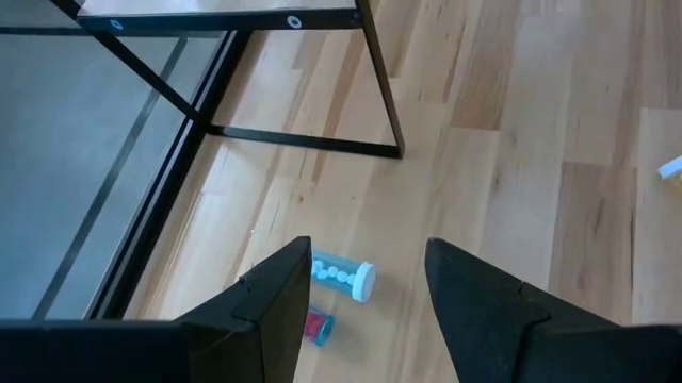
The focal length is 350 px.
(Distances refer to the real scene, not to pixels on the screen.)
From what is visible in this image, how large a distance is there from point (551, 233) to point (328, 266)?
14.8 centimetres

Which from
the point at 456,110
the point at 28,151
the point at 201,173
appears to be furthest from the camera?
the point at 28,151

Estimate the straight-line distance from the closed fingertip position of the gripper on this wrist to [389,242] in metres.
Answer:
0.14

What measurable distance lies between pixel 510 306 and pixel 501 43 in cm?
28.5

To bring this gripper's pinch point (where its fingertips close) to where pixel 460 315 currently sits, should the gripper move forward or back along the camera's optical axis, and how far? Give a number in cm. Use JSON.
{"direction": "back", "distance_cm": 2.7}

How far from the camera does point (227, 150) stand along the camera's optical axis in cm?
32.8

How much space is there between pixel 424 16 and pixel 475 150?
0.489 feet

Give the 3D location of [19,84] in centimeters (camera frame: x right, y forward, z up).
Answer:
(-195.1, 206.4, 66.3)

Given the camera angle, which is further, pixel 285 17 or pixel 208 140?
pixel 208 140

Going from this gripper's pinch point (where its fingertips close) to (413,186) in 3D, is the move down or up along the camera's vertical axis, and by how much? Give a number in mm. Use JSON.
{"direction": "up", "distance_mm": 25}

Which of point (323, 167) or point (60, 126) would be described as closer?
point (323, 167)

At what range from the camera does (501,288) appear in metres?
0.07

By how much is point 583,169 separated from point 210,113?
0.32 meters

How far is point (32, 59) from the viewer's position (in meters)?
2.13

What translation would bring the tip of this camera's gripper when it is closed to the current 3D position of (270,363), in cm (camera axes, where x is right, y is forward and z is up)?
(-2.3, -4.7, -1.2)

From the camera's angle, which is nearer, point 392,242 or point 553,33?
point 392,242

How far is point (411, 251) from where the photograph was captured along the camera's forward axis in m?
0.24

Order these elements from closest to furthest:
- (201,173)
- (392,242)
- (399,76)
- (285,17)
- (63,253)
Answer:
(285,17) → (392,242) → (399,76) → (201,173) → (63,253)

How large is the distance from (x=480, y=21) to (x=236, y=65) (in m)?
0.24

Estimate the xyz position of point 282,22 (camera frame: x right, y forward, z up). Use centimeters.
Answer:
(-3.0, 17.2, 8.6)

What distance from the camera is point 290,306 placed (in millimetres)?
76

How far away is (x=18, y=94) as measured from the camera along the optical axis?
2.03 meters

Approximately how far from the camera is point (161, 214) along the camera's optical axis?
12.34 inches

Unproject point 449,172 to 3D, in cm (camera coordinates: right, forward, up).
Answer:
(7.9, 25.8, 1.6)

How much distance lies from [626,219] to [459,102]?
5.43 inches

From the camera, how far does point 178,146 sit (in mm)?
328

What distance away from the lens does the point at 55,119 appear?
72.26 inches
